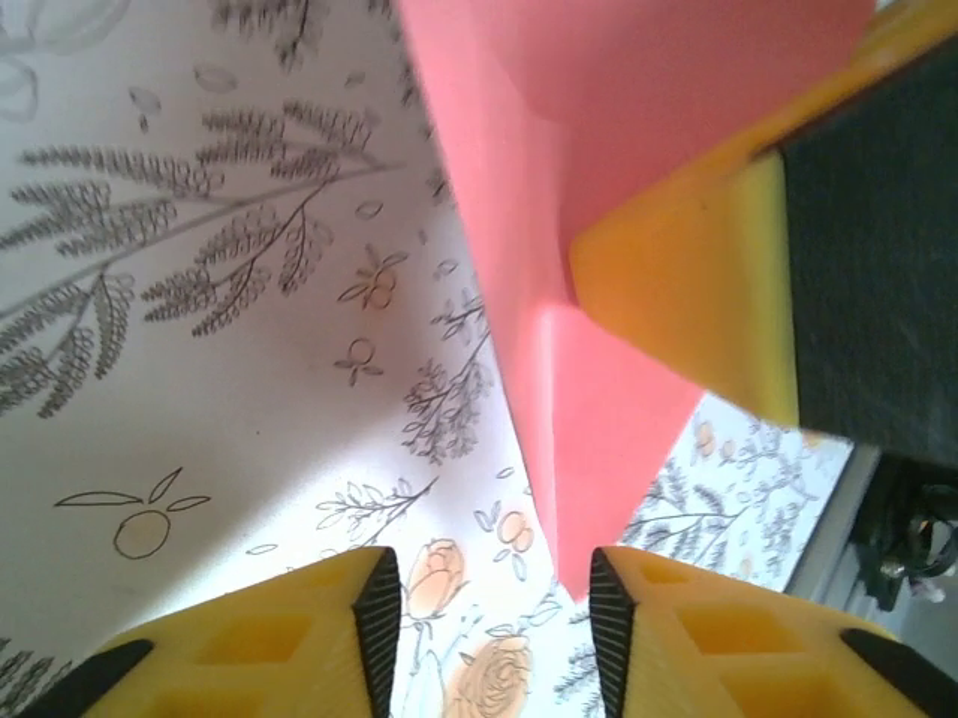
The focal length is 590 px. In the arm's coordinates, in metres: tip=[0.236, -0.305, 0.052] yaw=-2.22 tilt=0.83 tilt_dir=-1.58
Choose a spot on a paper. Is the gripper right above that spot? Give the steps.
Paper: at (244, 332)
Spot straight below the gripper: (363, 520)
Error right in the picture ≈ -0.024 m
Error up in the picture ≈ 0.040 m
Picture right, in the arm's axes = (cos(yaw), sin(yaw)) = (cos(-2.22), sin(-2.22)) = (-0.605, -0.797)
Picture up, in the arm's axes = (-sin(yaw), cos(yaw)) = (0.797, -0.605)
Move = error right * picture right + error up * picture up = -0.024 * (-0.605, -0.797) + 0.040 * (0.797, -0.605) = (0.046, -0.005) m
New position = tip + move = (0.236, -0.305) + (0.046, -0.005) = (0.282, -0.310) m
Distance to move = sqrt(0.046^2 + (-0.005)^2) = 0.046 m
Lined up (within 0.02 m)? 0.046 >= 0.02, so no
